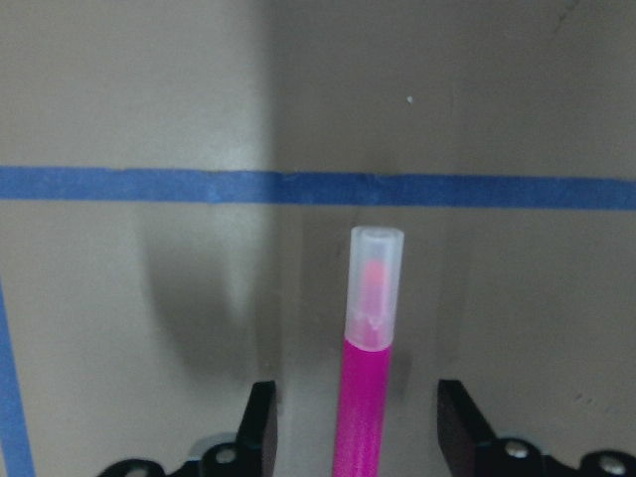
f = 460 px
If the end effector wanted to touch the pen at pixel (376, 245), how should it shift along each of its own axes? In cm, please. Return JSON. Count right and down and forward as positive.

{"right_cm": 0.5, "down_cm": -5.8, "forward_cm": -1.3}

